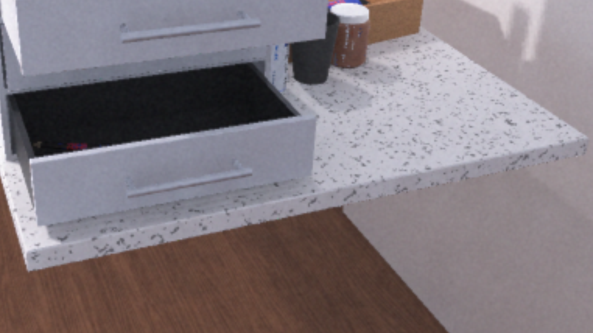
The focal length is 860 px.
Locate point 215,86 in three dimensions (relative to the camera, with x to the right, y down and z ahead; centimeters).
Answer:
(-12.1, -12.0, 126.5)

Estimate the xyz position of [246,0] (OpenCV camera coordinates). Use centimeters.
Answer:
(-5.7, -18.8, 96.0)

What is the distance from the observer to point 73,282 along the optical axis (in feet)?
6.823

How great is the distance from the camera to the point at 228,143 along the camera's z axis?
1.055m

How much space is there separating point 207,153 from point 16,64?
271 mm

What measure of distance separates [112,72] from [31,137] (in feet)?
0.516

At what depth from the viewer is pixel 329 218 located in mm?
2385

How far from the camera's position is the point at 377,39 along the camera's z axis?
156.2 centimetres

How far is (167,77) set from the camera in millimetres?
1223

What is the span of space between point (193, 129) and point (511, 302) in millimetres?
871

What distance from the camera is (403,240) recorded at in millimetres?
2135

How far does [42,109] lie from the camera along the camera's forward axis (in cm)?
116.7

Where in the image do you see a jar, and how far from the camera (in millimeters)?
(350, 35), 1422 millimeters

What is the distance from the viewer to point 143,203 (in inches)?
41.20
